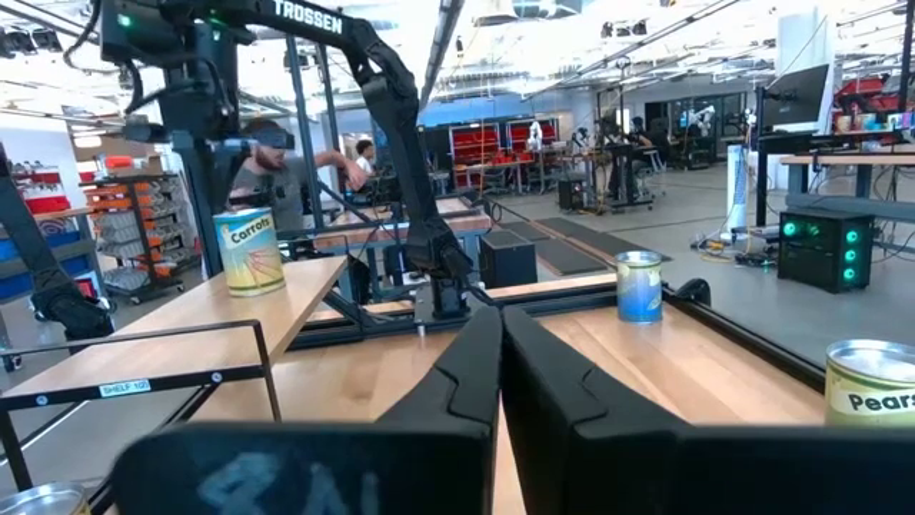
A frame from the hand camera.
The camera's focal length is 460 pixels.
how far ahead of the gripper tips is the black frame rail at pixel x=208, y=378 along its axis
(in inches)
The black frame rail at pixel x=208, y=378: 7.7 inches.

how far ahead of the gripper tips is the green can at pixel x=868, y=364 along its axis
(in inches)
The green can at pixel x=868, y=364: 7.8 inches.

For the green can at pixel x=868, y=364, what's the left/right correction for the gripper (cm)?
That's 29.8 centimetres to the right.

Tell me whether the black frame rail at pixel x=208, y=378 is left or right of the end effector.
Left for the black frame rail at pixel x=208, y=378.

